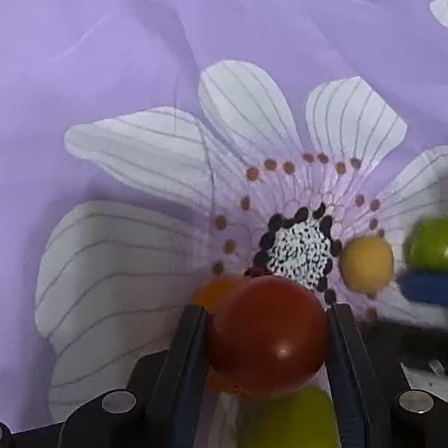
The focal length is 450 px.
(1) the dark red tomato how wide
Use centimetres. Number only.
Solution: 3.0
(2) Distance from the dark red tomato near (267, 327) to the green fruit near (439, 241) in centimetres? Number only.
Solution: 13.6
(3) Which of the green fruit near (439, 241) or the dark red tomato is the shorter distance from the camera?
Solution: dark red tomato
